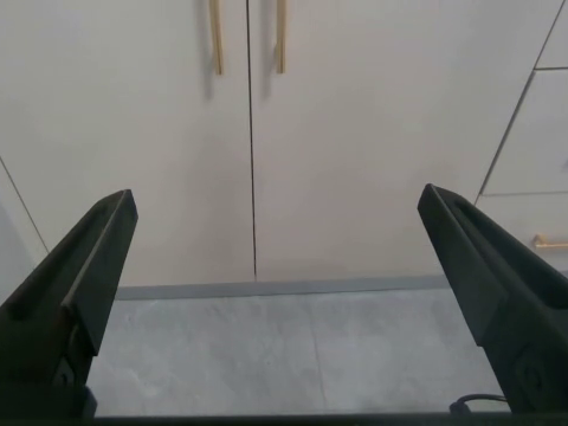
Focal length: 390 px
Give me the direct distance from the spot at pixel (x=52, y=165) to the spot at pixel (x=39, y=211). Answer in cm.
11.1cm
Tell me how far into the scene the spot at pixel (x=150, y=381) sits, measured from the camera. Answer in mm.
747mm
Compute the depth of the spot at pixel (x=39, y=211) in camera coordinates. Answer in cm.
65.4cm
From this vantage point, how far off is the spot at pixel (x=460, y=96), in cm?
59.1cm
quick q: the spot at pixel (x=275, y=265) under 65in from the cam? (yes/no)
yes
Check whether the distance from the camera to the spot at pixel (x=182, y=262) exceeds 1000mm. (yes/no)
no
